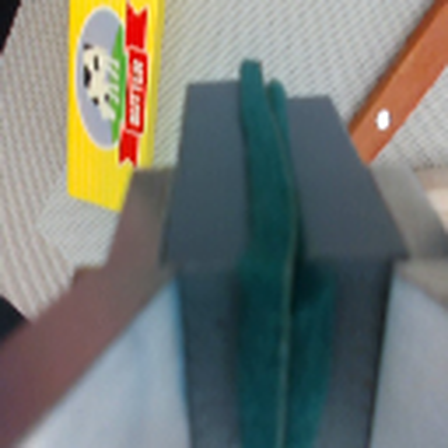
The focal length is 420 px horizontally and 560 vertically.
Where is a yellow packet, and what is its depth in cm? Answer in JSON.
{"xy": [117, 47], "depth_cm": 17.0}
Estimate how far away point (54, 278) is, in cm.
21.5
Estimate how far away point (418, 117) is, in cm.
18.7
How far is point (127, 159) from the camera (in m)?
0.187
